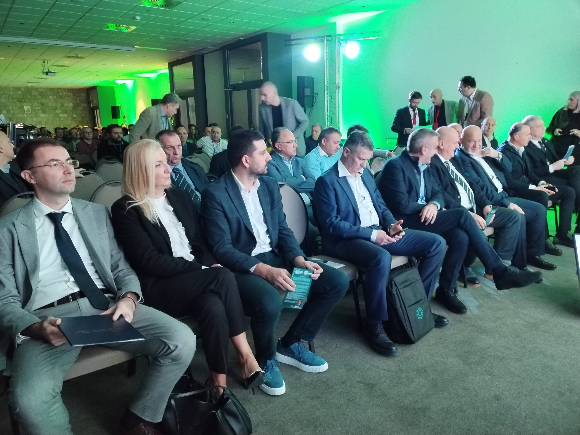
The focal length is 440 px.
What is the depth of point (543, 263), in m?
3.952
